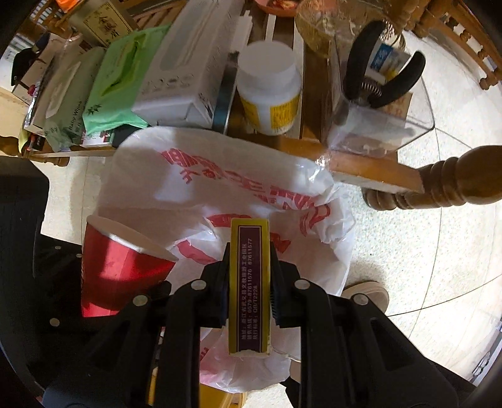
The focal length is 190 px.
- the thin yellow box located at 249,289 distance from viewpoint: 3.3 inches
- the thin yellow box located at 249,289 span across: 0.8 inches
- depth to the wooden shelf located at 361,163: 6.9 inches
- the white bottle located at 270,91 distance from viewpoint: 4.5 inches
- the white bottle located at 270,91 ↔ the wooden shelf located at 361,163 distance: 4.8 inches
